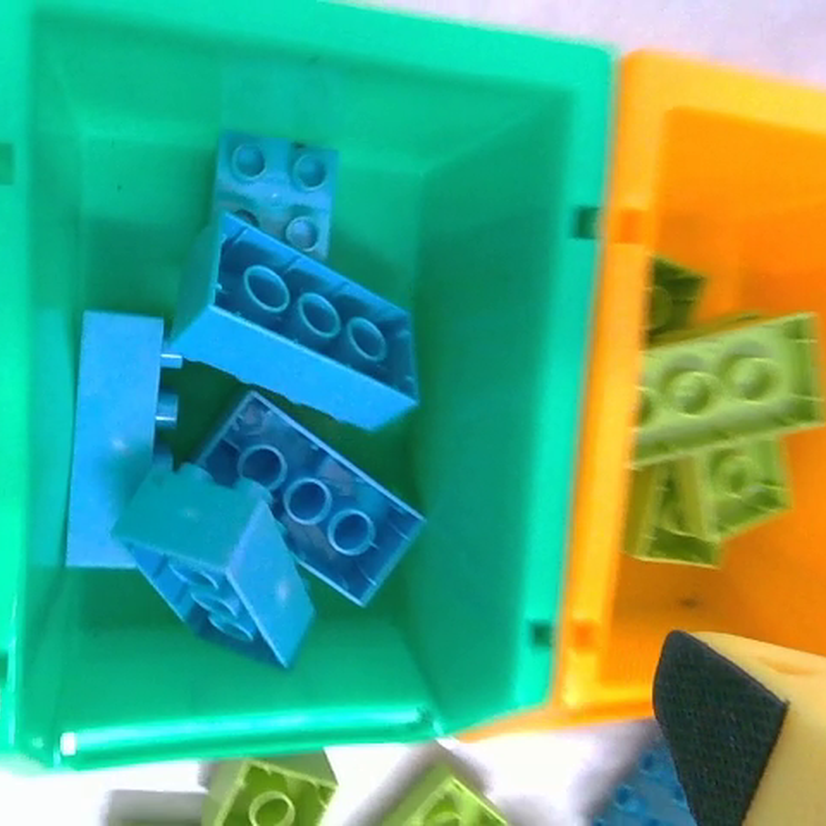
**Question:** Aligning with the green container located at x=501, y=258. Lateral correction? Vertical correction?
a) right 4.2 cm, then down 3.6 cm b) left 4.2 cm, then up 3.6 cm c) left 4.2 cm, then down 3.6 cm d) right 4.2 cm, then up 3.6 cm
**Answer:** d) right 4.2 cm, then up 3.6 cm

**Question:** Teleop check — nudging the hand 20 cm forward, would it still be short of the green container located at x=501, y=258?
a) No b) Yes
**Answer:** a) No

